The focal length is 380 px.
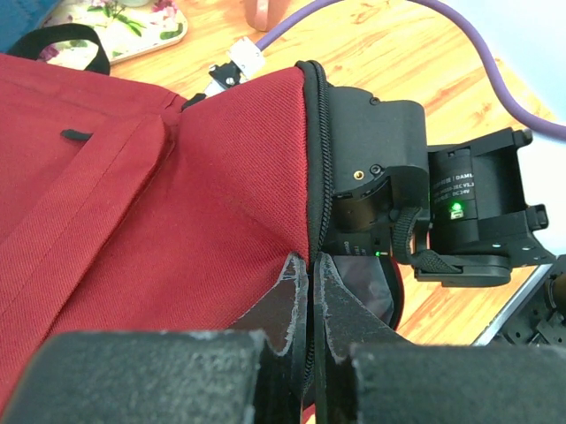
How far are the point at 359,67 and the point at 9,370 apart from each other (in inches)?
19.44

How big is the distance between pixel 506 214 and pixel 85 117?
312 millimetres

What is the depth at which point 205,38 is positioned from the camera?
49.7 cm

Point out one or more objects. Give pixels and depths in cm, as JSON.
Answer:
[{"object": "student bag", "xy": [110, 203], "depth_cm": 24.8}]

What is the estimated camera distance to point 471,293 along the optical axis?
0.429m

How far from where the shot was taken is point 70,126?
0.312m

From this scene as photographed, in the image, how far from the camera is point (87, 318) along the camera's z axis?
0.223 m

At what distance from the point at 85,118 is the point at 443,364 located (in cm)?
34.6

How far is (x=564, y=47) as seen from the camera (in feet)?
1.812

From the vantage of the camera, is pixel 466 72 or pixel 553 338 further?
pixel 466 72

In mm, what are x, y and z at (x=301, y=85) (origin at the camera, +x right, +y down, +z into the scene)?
(7, -48, 145)

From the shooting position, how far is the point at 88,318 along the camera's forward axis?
22.3cm

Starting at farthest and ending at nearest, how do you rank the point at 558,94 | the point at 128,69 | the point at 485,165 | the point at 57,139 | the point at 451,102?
the point at 558,94, the point at 451,102, the point at 128,69, the point at 57,139, the point at 485,165

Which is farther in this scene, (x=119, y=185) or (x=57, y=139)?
(x=57, y=139)

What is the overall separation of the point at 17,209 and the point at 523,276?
20.37 inches

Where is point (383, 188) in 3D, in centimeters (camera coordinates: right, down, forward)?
(4.3, -1.0, 16.0)

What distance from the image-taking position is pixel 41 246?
240 millimetres

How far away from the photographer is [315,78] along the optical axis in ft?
0.492
